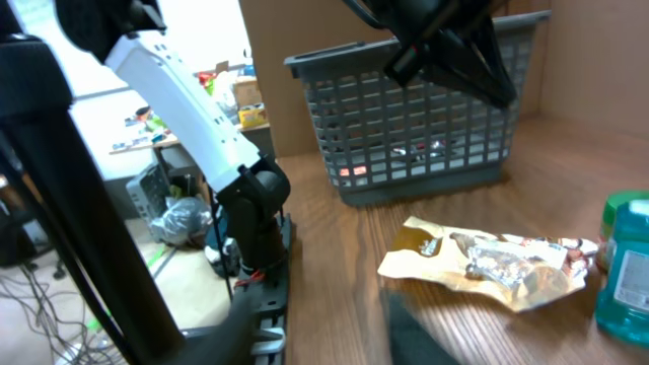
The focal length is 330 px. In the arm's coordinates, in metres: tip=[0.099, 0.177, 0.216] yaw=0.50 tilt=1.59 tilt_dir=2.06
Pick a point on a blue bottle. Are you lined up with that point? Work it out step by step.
Blue bottle: pixel (623, 299)
Where the gripper would land, going straight down: below the image
Gap right in the image ≈ 0.245 m
Gap up in the image ≈ 0.154 m
Image right, in the arm's axes = (cos(yaw), sin(yaw)) = (cos(0.50), sin(0.50)) = (0.878, 0.479)
Image up, in the arm's axes = (-sin(yaw), cos(yaw)) = (-0.479, 0.878)
Move = gap right * image right + gap up * image up = 0.245 * (0.878, 0.479) + 0.154 * (-0.479, 0.878) = (0.141, 0.253) m
Goal = tip + move = (0.099, 0.177) + (0.141, 0.253) = (0.240, 0.430) m
Length of the move = sqrt(0.141^2 + 0.253^2) = 0.290 m
Lined up (within 0.02 m)? 0.290 >= 0.02, so no
